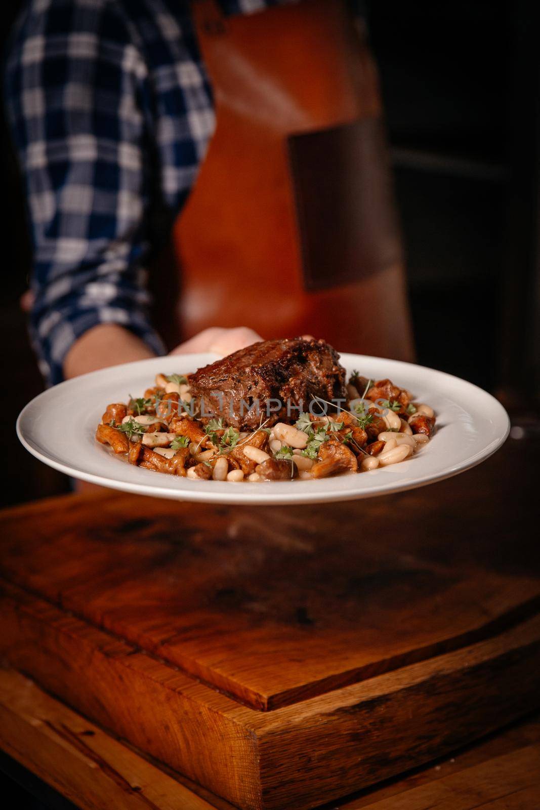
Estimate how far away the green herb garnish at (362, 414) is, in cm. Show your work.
Endpoints: (363, 399), (363, 428)
True span ≈ 2.2 cm
Span in the image = 428 − 399 = 29 px
Focal length ≈ 810 px
Depth = focal length × true span / span in the image = 810 × 2.2 / 29 = 61.4 cm
